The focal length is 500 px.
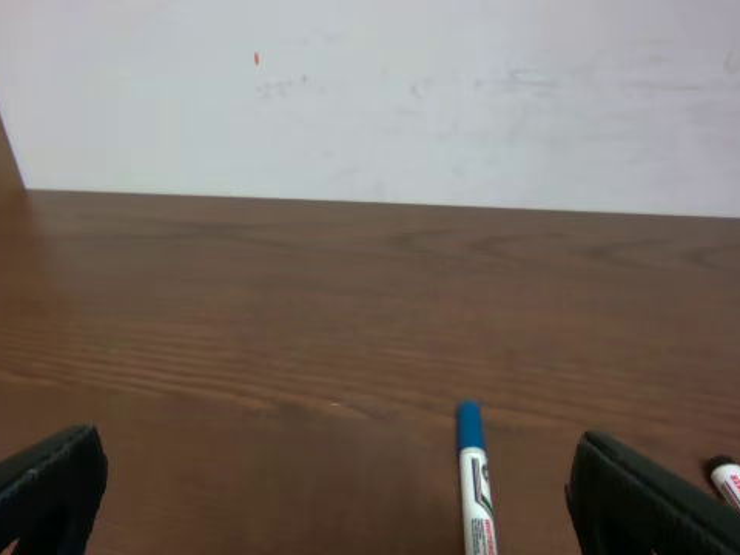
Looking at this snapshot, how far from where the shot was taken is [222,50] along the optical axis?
0.560 metres

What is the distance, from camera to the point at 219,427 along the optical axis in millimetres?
313

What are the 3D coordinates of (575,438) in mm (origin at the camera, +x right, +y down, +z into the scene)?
(124, 98, 312)

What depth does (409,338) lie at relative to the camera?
1.295 ft

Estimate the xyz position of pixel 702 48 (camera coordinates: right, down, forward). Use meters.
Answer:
(0.321, -0.222, 0.507)

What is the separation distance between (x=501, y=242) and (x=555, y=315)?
13.2cm

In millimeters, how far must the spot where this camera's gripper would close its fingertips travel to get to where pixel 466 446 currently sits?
211

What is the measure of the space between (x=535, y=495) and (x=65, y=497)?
0.254 metres

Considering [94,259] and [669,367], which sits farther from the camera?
[94,259]

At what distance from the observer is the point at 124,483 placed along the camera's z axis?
275 millimetres

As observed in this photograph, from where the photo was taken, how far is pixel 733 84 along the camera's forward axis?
0.519 m

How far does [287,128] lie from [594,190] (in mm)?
363

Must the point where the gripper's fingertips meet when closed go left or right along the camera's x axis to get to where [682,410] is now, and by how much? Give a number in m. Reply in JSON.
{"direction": "right", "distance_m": 0.208}

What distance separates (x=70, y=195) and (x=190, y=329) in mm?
413

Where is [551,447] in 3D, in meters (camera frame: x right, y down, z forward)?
(0.107, 0.102, 0.306)

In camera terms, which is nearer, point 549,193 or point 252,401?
point 252,401

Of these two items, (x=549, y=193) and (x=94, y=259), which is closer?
(x=94, y=259)

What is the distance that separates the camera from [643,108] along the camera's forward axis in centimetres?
53.9

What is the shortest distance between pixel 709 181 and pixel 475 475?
48.1cm

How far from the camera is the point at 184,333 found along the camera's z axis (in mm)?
398

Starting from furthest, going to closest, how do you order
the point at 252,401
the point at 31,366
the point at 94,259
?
the point at 94,259
the point at 31,366
the point at 252,401

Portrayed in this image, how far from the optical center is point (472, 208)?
0.613 meters

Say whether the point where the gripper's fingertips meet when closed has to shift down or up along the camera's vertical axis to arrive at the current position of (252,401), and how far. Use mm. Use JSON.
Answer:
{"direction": "down", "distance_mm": 50}

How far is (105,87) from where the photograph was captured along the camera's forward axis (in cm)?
60.0

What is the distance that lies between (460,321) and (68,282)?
37.1cm

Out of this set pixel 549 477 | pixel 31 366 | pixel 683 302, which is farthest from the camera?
pixel 683 302

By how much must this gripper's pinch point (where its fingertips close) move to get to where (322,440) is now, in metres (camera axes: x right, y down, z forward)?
(-0.021, 0.066, 0.211)
